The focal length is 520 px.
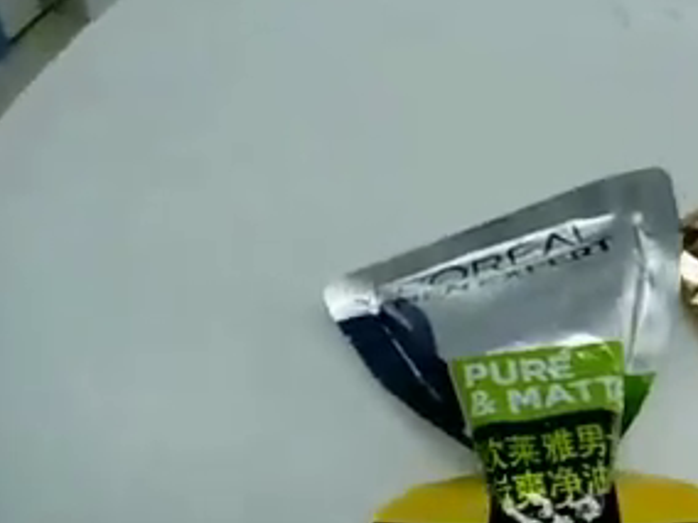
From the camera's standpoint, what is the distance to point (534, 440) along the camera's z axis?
0.09 meters

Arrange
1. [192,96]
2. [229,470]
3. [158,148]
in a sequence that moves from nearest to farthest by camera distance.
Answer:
[229,470] → [158,148] → [192,96]

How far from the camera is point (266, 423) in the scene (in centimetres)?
14.5

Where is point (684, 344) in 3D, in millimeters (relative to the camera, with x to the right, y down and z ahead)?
(103, 27, 137)

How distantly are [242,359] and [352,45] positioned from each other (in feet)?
0.63

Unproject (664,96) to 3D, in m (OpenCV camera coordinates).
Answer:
(0.157, -0.087, 0.221)

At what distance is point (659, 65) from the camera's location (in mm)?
243

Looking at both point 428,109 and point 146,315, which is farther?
point 428,109

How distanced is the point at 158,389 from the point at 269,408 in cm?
4.0

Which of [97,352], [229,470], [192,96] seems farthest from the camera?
[192,96]

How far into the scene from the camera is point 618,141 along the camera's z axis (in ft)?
0.66

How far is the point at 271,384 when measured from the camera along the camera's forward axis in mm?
153

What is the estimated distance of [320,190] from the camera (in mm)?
202

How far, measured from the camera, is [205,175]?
0.716 ft

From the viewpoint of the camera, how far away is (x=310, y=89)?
25.1 centimetres

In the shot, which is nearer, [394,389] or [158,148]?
[394,389]

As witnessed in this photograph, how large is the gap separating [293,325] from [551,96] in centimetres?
16.3

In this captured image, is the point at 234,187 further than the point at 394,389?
Yes

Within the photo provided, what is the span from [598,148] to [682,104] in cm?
7.1

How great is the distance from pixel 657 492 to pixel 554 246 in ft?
0.23

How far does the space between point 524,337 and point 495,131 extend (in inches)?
4.97

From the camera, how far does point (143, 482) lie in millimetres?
138

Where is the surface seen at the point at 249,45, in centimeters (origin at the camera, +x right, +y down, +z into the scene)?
(-6.8, -12.6, 29.5)
